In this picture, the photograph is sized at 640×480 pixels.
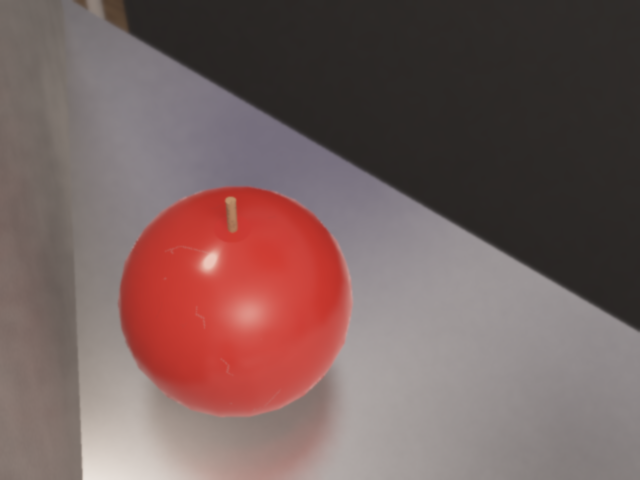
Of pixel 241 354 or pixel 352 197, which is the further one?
pixel 352 197

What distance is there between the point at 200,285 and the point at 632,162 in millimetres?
480

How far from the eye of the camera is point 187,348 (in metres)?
0.161

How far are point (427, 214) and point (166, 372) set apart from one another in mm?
129

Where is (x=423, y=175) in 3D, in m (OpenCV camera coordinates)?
(0.110, -0.068, 0.708)

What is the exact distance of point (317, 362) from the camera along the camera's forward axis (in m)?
0.174

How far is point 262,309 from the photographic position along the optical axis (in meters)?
0.161

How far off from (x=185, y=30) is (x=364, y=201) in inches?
25.63

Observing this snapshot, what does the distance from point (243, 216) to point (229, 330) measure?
0.099 ft

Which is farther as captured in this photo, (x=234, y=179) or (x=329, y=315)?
(x=234, y=179)

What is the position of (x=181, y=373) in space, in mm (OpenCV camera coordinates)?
(-34, 33, 165)

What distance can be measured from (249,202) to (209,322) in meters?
0.035

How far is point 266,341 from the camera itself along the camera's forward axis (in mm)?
162

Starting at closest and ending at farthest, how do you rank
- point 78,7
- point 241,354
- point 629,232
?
point 241,354 → point 78,7 → point 629,232

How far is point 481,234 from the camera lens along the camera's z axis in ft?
2.306

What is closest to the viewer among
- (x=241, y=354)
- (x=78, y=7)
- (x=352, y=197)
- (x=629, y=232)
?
(x=241, y=354)

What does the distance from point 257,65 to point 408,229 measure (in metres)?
0.576

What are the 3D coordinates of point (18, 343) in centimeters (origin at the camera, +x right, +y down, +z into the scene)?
(-6.4, 2.2, 14.2)

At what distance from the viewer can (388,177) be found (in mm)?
747

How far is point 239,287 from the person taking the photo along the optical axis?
0.527ft

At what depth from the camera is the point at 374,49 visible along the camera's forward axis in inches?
25.65

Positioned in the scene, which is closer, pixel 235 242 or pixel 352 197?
pixel 235 242

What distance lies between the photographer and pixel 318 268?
171 mm
